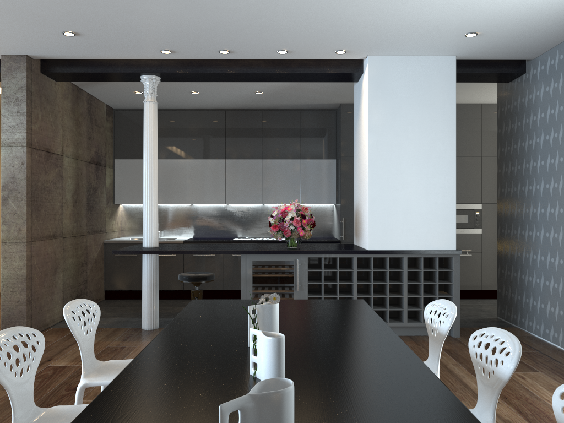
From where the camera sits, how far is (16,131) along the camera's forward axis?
202 inches

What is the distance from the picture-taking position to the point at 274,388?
1.32 meters

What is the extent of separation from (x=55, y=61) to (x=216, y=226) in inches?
144

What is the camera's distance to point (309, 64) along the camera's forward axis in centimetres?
545

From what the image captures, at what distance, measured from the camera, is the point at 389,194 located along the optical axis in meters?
5.18

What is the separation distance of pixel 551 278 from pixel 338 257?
7.06ft

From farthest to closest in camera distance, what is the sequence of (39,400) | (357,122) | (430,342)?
(357,122), (39,400), (430,342)

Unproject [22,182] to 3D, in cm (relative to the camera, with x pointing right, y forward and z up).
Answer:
(-273, 514, 30)

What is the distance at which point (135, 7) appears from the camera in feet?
13.0

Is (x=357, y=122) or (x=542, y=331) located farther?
(x=357, y=122)

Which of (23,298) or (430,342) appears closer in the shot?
(430,342)

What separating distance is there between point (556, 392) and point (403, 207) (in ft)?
12.1

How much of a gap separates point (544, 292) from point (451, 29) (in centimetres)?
284

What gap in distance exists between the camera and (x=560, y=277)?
479cm

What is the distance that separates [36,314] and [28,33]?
292 cm

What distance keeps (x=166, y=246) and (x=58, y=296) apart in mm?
1479

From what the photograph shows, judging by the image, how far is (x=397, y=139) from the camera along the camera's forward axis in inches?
204

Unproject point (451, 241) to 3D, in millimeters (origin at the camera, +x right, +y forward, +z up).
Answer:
(1801, 5178, -318)

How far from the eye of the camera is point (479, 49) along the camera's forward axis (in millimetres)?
4986

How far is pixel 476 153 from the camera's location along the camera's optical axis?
7.44 metres

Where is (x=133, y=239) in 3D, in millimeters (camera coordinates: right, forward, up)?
(-2444, 8014, -465)

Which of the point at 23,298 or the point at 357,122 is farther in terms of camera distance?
the point at 357,122

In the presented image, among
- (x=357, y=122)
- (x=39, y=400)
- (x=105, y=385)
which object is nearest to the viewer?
(x=105, y=385)
